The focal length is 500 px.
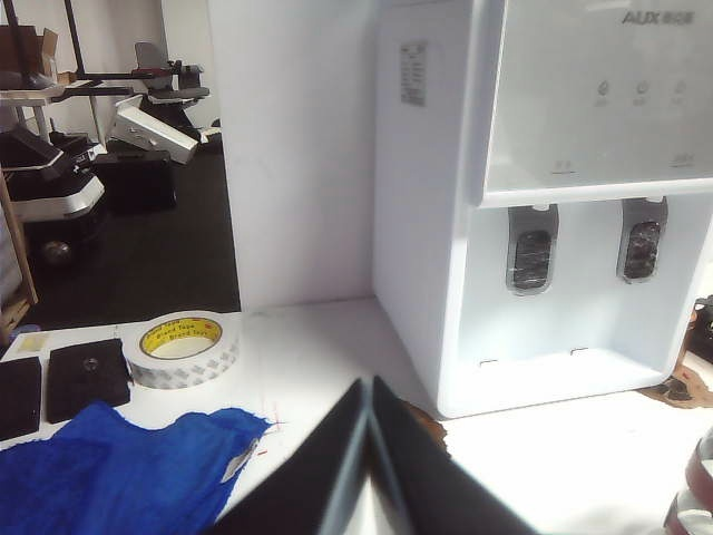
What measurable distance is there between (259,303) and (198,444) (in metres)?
0.264

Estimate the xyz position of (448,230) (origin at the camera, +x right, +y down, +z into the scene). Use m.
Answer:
(0.064, -0.030, 0.391)

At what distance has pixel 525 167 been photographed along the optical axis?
36.2cm

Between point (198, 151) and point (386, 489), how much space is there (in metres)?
4.522

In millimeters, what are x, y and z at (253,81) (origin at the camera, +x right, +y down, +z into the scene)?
(-117, -195, 528)

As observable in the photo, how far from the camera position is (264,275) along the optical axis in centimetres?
63.2

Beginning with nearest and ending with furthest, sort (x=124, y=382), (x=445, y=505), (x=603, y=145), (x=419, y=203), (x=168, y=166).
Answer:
1. (x=445, y=505)
2. (x=603, y=145)
3. (x=419, y=203)
4. (x=124, y=382)
5. (x=168, y=166)

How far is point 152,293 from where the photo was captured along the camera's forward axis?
2.202 m

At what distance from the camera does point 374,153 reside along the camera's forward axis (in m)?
0.584

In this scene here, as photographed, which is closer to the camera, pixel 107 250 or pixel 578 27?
pixel 578 27

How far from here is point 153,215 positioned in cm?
302.0

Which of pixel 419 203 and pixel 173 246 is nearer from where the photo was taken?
pixel 419 203

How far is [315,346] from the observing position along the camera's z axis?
1.870 feet

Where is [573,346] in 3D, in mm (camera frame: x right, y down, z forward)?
(213, 79, 522)

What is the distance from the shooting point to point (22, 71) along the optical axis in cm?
244.6

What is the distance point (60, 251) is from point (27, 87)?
2.733ft

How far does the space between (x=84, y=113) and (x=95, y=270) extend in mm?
1760

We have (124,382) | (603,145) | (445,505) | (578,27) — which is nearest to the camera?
(445,505)

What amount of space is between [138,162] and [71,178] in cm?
51.9

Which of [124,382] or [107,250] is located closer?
[124,382]

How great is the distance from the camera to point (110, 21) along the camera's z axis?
146.31 inches

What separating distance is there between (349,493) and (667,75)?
1.329 feet

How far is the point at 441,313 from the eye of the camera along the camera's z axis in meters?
0.424
